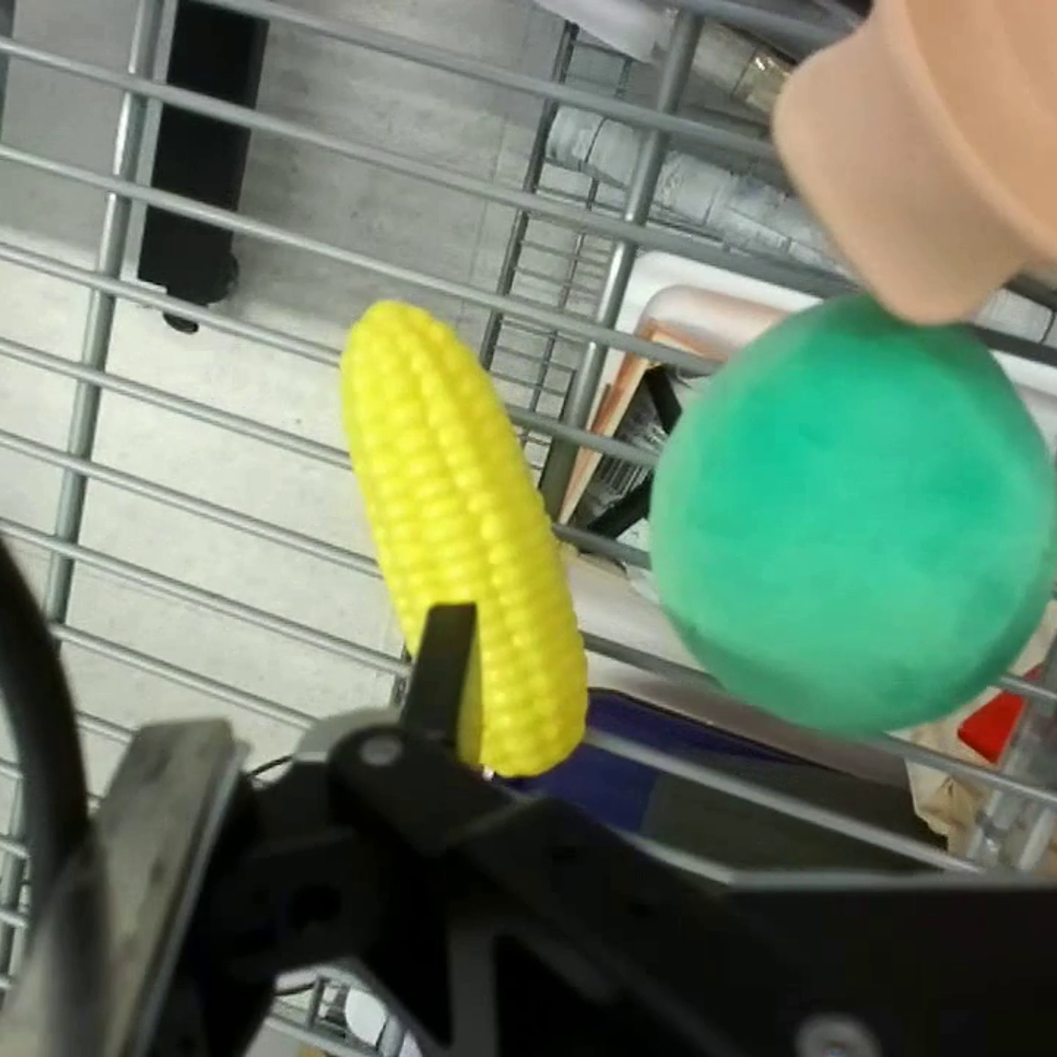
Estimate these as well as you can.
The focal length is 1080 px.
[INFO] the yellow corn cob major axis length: 9.4 centimeters
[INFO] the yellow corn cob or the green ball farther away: the yellow corn cob
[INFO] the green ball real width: 6.6 centimeters
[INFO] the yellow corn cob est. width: 3.3 centimeters
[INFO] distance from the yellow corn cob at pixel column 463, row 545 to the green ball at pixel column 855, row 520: 7.1 centimeters
